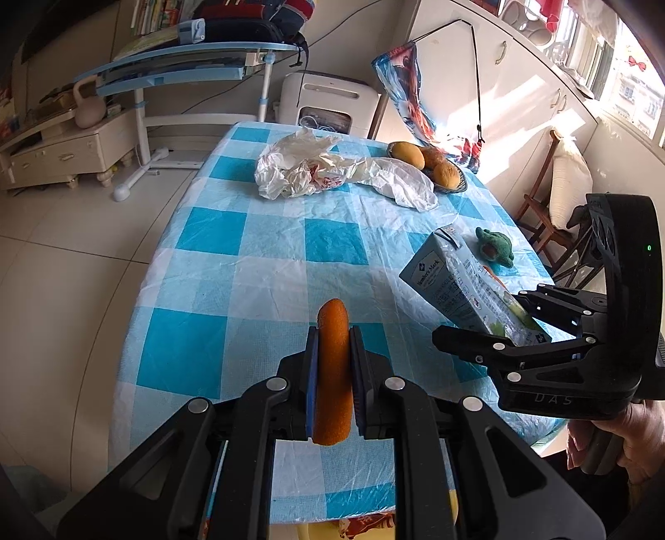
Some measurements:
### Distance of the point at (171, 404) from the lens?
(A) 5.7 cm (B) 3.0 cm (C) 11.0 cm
(C) 11.0 cm

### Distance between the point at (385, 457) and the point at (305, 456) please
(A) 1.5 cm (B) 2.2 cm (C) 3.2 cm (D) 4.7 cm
(D) 4.7 cm

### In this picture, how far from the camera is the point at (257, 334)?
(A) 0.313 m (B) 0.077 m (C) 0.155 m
(C) 0.155 m

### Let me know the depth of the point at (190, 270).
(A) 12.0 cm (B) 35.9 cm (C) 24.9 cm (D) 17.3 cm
(D) 17.3 cm

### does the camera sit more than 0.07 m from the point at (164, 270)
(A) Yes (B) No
(A) Yes

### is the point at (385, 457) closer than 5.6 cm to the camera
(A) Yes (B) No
(B) No

